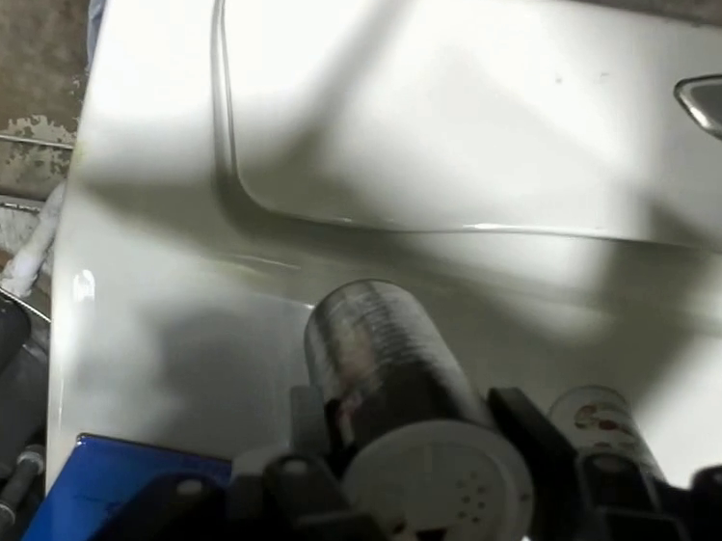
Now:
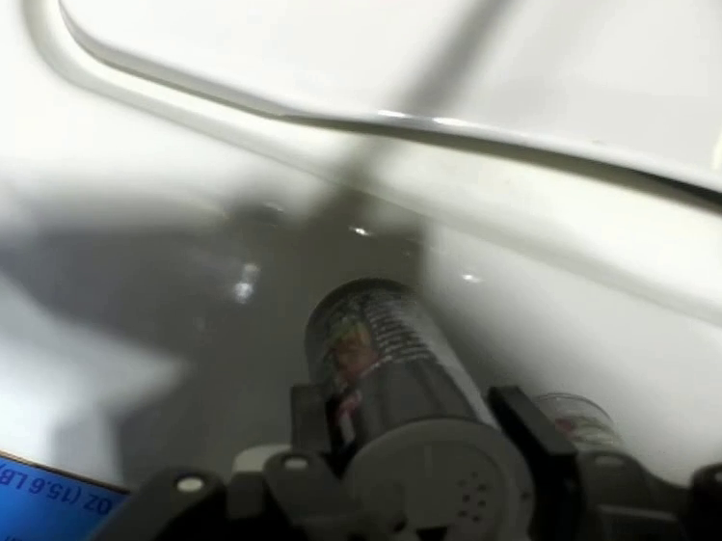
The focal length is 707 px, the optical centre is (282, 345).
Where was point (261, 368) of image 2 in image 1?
hidden
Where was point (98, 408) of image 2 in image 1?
[286, 423]
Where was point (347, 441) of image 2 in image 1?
on the gripper
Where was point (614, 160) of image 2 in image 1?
[615, 231]
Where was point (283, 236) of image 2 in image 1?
hidden
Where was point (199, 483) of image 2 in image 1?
on the gripper
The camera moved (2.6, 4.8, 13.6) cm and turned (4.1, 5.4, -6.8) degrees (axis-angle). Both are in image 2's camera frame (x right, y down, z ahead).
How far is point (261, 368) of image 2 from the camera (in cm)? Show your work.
In image 1: hidden, so can't triangulate
Depth by eye ≈ 26.1 cm
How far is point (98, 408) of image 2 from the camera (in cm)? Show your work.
In image 1: (286, 423)
Lens distortion: small
Without the rotation = (286, 423) rotated by (-4.1, -5.4, 6.8) degrees = (207, 471)
Parallax in x = 207 - 98 = 109 px
Pixels from centre = 207 - 282 = -75 px
Depth = (focal length · move right - pixels from centre · move ahead) / parallax = (707 · 2.6 - (-75) · 13.6) / 109 = (1838.2 - (-1020)) / 109 = 2858.2 / 109 = 26.2 cm
